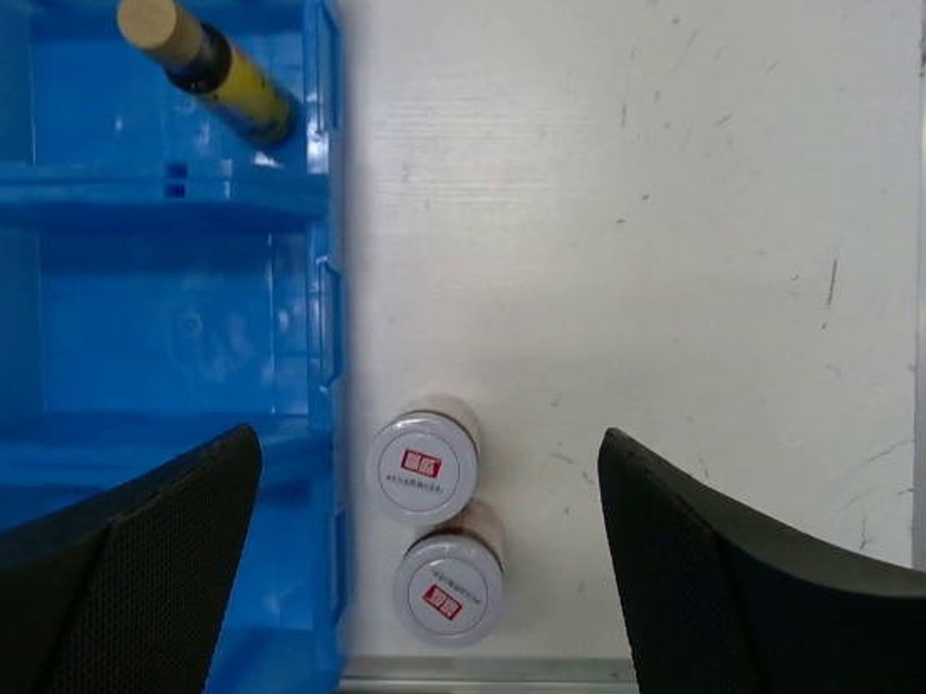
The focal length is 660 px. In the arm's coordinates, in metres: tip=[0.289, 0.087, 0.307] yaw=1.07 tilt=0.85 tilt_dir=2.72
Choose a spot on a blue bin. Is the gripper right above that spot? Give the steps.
Blue bin: at (131, 270)
Where the gripper would land: (483, 376)
Offset right in the picture ≈ -0.244 m
Offset up in the picture ≈ 0.071 m
Picture right, in the arm's axes = (cos(yaw), sin(yaw)) = (cos(1.07), sin(1.07)) = (0.480, 0.877)
Picture up, in the arm's axes = (-sin(yaw), cos(yaw)) = (-0.877, 0.480)
Move = offset right · picture right + offset up · picture up = -0.244 · (0.480, 0.877) + 0.071 · (-0.877, 0.480) = (-0.179, -0.180) m
Goal = tip + move = (0.289, 0.087) + (-0.179, -0.180) = (0.110, -0.093) m
Length of the move = √((-0.179)² + (-0.180)²) = 0.254 m
Lined up (within 0.02 m)? 0.254 ≥ 0.02, so no
